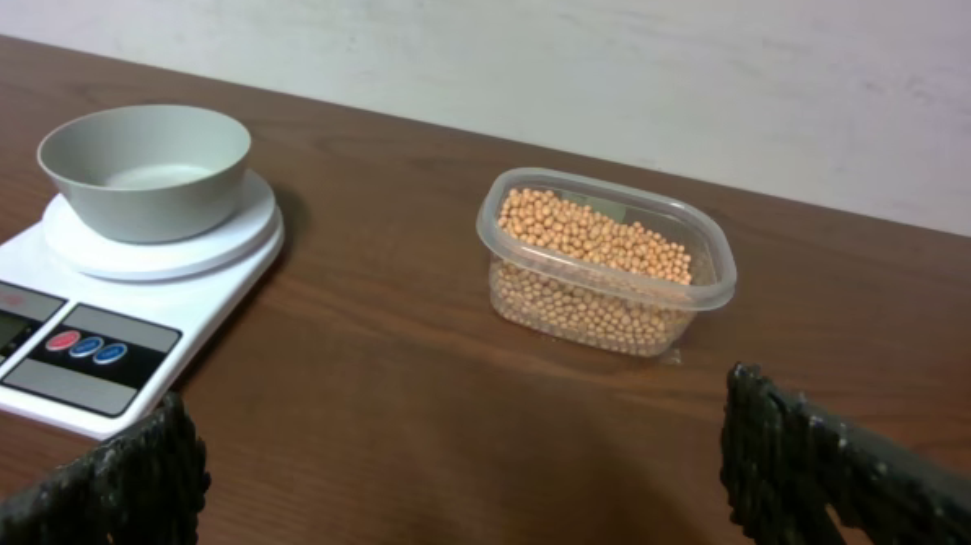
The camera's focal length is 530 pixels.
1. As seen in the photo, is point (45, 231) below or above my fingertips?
above
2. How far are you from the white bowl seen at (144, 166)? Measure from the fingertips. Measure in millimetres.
372 mm
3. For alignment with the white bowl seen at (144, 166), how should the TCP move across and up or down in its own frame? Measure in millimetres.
left: 220 mm and down: 32 mm
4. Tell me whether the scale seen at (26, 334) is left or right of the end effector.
left
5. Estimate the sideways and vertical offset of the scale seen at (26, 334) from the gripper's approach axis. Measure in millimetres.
left: 225 mm and down: 87 mm
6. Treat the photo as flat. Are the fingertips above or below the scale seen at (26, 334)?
below
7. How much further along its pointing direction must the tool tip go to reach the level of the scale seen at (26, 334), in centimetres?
16.3 cm
